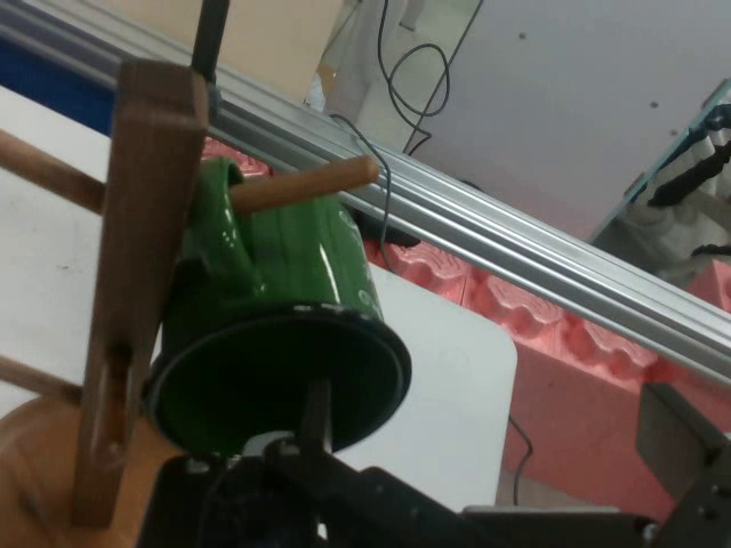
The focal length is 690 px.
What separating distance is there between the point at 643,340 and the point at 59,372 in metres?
0.64

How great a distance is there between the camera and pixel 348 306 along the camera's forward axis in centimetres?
21.8

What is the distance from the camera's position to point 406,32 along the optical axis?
1.95 meters

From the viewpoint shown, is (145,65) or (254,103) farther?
(254,103)

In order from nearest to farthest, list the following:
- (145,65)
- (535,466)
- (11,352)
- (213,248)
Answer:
(145,65), (213,248), (11,352), (535,466)

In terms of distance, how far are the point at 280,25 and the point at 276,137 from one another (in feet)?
0.39

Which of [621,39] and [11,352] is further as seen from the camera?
[621,39]

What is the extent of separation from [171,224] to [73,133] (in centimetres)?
44.5

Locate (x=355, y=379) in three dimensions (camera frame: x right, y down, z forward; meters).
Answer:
(-0.004, 0.039, 0.256)

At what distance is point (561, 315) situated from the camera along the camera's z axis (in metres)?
0.97

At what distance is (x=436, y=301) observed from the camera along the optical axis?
23.74 inches

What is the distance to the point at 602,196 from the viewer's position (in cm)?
94.4

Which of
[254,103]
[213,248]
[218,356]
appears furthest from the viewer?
[254,103]

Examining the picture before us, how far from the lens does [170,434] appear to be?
24.1 cm

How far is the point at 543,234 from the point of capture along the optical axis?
81.8 centimetres

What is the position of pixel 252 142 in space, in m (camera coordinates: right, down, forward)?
(-0.127, -0.148, 0.776)

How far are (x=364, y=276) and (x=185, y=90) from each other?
0.09 m

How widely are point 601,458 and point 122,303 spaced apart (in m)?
1.01

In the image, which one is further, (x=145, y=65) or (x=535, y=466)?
(x=535, y=466)

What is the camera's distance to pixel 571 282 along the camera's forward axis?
78.8 centimetres

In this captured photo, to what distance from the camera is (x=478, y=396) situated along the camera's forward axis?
1.817 feet

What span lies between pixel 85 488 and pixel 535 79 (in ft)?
2.32

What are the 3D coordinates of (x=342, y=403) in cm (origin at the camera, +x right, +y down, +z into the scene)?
(-0.9, 4.9, 26.0)
